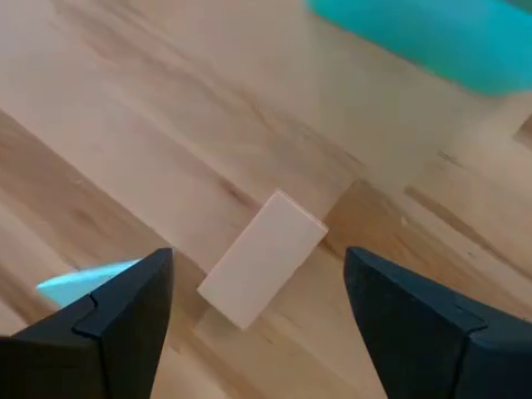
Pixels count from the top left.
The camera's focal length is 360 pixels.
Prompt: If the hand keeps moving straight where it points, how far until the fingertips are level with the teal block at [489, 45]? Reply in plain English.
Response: Approx. 4.1 cm.

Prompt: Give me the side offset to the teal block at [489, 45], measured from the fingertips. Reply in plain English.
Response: That's 8.1 cm right.

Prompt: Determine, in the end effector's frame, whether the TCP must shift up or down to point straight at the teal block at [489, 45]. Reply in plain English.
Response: It's up in the gripper's frame.

